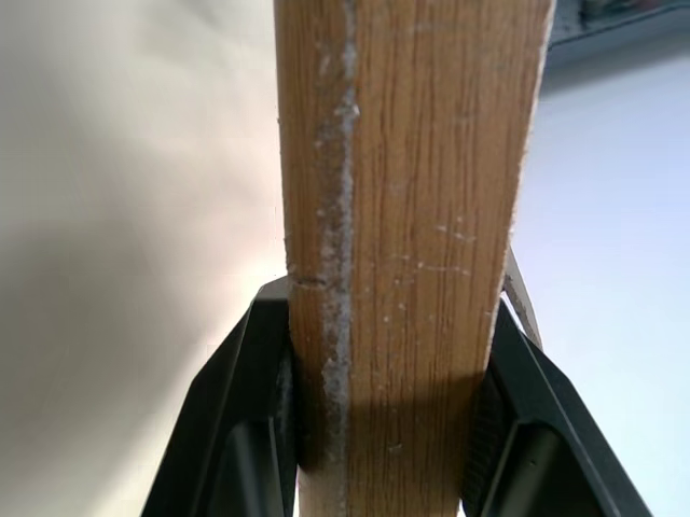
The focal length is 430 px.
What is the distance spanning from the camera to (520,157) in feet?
0.182

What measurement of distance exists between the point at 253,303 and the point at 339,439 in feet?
0.086

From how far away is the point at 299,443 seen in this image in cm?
7.0

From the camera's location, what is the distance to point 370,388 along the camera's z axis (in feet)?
0.201

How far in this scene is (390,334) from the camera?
0.059 meters

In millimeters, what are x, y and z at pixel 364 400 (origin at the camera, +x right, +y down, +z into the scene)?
(4, 21, 62)

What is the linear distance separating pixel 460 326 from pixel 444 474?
0.027m

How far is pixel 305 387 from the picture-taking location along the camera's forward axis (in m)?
0.065

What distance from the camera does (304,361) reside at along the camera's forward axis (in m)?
0.063

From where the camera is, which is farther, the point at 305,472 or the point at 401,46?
the point at 305,472

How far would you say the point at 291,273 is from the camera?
0.061 m

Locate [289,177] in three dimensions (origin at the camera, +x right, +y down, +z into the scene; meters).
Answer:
(-0.007, -0.011, 0.058)

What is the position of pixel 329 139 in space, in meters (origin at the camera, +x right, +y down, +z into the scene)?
(-0.001, -0.015, 0.054)

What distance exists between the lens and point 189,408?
2.27 inches

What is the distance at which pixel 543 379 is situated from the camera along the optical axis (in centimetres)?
6.1

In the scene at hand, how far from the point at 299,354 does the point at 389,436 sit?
1.9 cm

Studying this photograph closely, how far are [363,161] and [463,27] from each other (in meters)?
0.020
